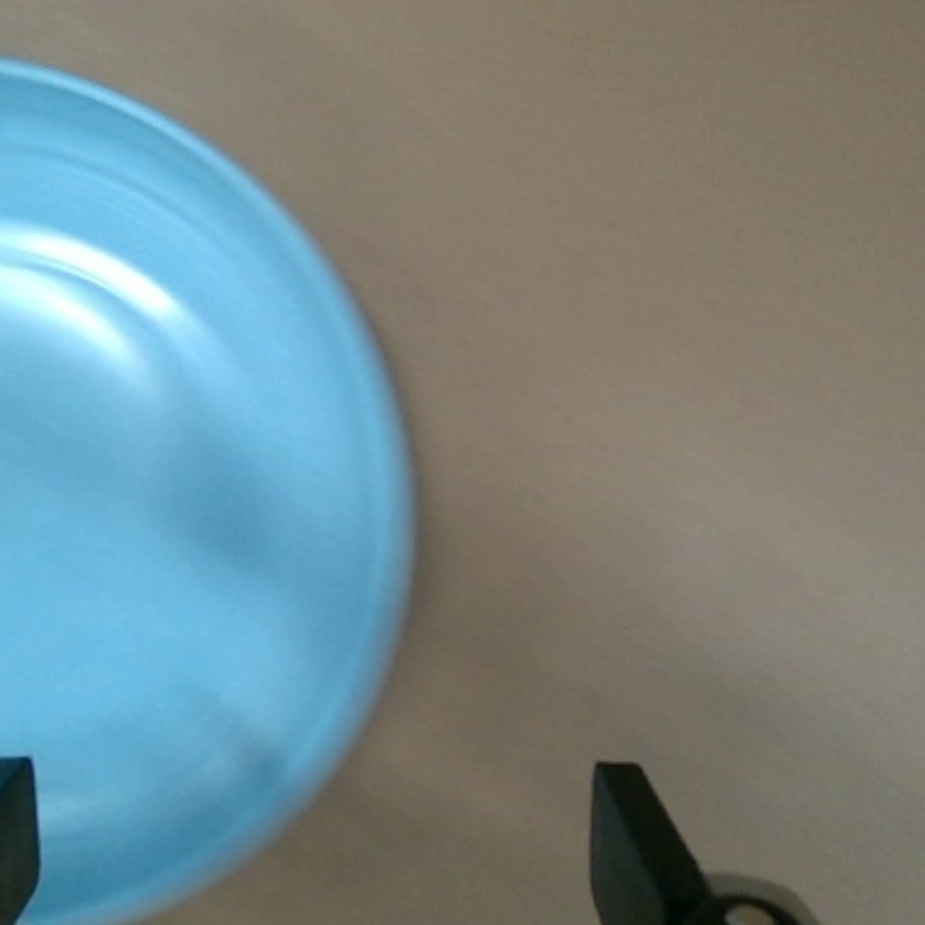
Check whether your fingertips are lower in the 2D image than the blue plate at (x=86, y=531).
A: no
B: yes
B
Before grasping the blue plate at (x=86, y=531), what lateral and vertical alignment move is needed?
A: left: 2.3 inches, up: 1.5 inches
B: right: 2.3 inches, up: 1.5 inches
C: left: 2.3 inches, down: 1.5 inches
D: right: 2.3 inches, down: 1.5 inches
A
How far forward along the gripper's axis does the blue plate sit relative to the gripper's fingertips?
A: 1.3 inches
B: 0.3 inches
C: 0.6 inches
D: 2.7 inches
D
